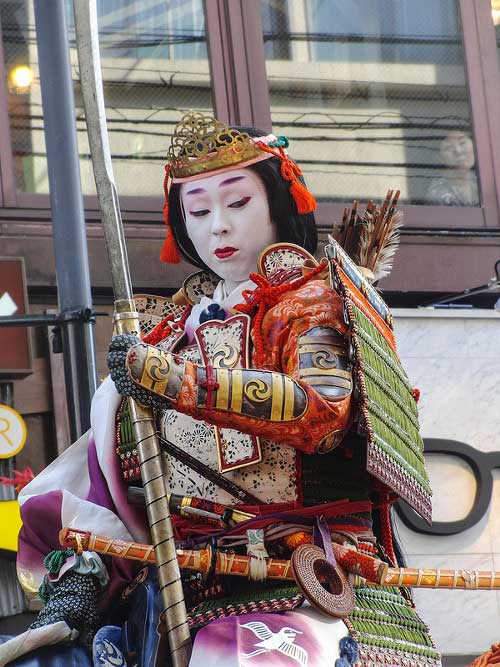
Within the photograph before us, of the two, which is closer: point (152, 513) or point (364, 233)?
point (152, 513)

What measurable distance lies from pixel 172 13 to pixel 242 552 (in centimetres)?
1131

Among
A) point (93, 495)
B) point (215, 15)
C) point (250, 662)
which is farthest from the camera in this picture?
point (215, 15)

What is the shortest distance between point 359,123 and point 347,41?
0.60m

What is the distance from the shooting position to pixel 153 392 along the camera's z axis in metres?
7.41

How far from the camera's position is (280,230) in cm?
901

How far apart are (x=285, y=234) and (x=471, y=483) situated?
897 centimetres

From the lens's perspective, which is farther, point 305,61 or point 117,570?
point 305,61

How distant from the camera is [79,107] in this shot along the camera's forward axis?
61.4 feet

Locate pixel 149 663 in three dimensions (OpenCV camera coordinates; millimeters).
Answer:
(-275, 904, 7779)

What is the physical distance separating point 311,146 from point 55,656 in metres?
11.6

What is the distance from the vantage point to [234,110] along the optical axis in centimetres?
1876

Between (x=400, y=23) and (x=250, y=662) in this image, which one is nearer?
(x=250, y=662)

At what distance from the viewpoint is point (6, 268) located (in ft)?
56.4

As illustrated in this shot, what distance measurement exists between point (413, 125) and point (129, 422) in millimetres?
11309

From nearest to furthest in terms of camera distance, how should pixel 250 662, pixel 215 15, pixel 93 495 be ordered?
1. pixel 250 662
2. pixel 93 495
3. pixel 215 15

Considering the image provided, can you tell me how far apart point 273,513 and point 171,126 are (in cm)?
1082

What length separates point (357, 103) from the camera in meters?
19.6

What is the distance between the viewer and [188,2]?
62.8 ft

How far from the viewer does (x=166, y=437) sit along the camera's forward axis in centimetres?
843

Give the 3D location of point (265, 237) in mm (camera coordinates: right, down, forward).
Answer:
(49, -301, 8920)

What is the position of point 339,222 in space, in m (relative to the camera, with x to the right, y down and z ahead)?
(0.60, -0.74, 19.04)

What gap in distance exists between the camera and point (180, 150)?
29.5 ft
